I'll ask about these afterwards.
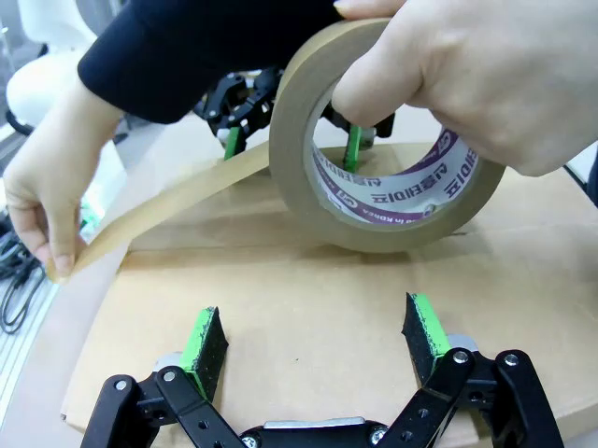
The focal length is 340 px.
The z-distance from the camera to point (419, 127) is 54.7 cm.
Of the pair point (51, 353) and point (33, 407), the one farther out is point (51, 353).
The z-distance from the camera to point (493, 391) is 8.9 cm.
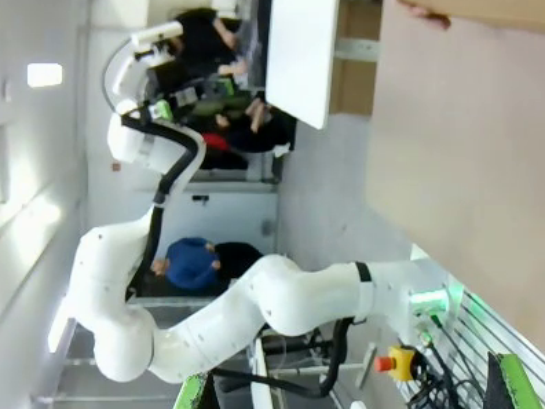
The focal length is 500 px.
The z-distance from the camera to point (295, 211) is 510.9 cm.
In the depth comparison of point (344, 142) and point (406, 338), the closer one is point (406, 338).
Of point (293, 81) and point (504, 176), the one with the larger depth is point (293, 81).
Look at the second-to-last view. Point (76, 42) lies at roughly 47.7 cm from the camera.
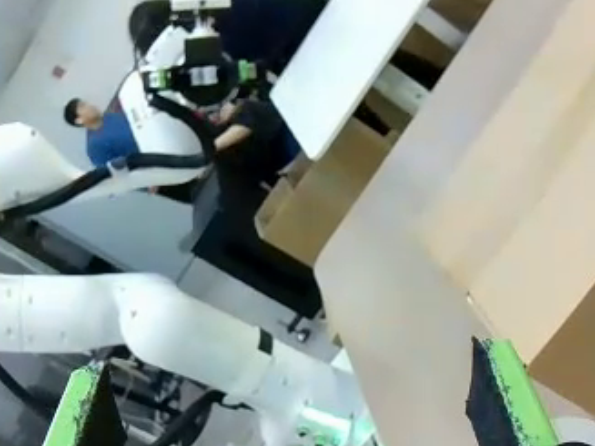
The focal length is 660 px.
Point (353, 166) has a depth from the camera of 227.0 cm.
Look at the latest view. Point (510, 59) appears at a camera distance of 86.5 cm.
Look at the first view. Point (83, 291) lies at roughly 34.3 cm from the camera.
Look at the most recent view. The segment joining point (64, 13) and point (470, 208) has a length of 500.8 cm.
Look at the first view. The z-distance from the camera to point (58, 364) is 26.7 cm.
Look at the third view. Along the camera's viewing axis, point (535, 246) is 44.4 cm out.
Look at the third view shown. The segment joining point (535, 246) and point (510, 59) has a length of 50.1 cm.
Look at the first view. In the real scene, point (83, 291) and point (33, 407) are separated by 15.5 cm, point to point.
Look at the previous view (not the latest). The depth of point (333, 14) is 155.0 cm.
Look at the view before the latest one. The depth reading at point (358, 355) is 332.8 cm.
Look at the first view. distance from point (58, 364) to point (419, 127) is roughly 61.9 cm
